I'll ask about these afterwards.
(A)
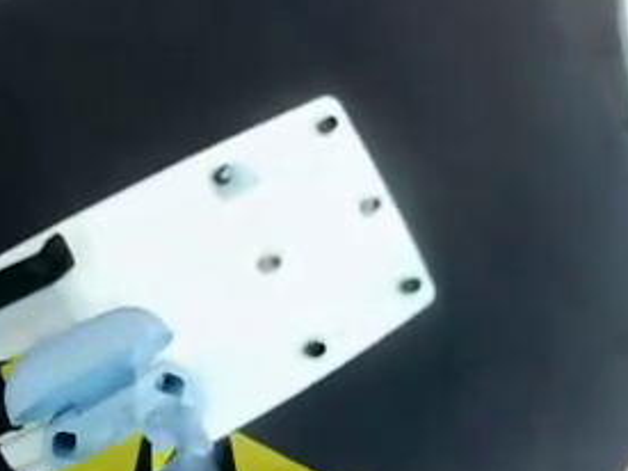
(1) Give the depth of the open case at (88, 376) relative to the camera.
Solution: approximately 10.4 centimeters
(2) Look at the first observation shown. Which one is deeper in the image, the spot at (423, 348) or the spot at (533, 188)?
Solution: the spot at (533, 188)
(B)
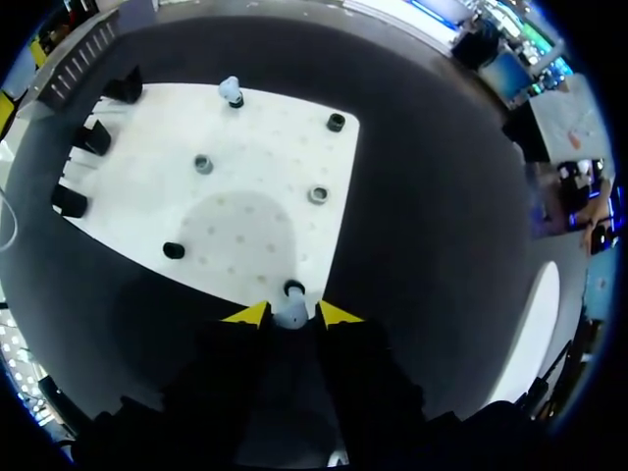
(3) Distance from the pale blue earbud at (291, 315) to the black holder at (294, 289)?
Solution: approximately 2.5 centimeters
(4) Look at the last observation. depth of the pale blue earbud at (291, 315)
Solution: approximately 9.1 centimeters
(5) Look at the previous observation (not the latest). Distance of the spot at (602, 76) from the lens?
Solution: approximately 45.7 centimeters
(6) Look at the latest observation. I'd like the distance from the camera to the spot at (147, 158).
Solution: approximately 12.4 centimeters
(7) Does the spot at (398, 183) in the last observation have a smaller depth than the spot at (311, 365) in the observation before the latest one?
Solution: yes
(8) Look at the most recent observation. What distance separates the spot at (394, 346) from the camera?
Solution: approximately 13.2 centimeters
